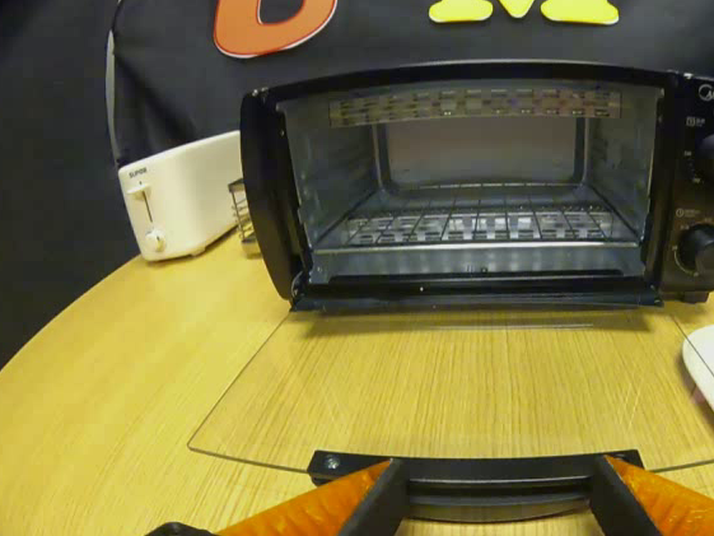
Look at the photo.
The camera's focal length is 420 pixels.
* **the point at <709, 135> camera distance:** 0.16 m.
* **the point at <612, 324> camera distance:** 0.23 m.
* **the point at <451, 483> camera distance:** 0.13 m.
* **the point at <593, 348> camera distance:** 0.21 m.
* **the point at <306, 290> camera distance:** 0.30 m.
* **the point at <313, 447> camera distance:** 0.19 m.
